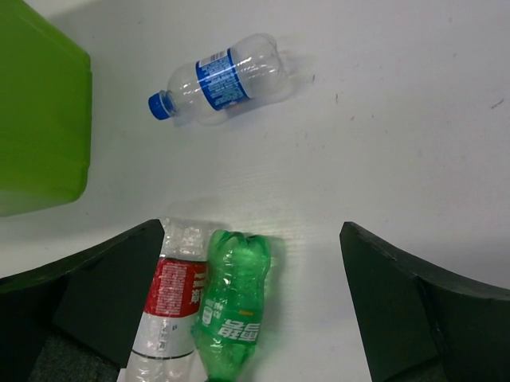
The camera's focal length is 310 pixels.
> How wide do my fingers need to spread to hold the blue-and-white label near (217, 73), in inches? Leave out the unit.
1.5
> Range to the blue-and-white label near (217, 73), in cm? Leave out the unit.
31.8
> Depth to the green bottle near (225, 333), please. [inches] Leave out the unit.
10.4
